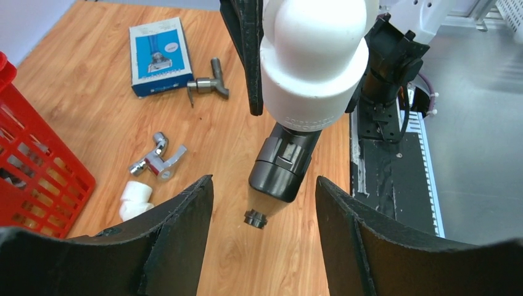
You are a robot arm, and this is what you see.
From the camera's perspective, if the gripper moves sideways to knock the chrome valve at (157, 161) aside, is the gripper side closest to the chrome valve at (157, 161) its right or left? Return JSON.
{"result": "left"}
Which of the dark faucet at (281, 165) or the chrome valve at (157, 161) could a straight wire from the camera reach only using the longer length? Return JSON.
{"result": "the chrome valve"}
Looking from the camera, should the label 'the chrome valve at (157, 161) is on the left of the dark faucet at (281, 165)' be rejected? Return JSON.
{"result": "no"}
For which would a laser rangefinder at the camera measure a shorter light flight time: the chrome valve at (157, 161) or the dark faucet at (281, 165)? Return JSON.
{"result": "the dark faucet"}
